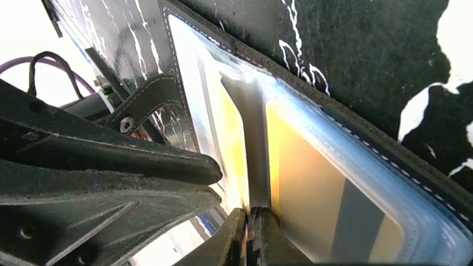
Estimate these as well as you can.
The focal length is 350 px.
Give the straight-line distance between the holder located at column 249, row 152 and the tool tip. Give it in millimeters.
Measured at the fingertips, my distance to the holder located at column 249, row 152 is 31 millimetres.
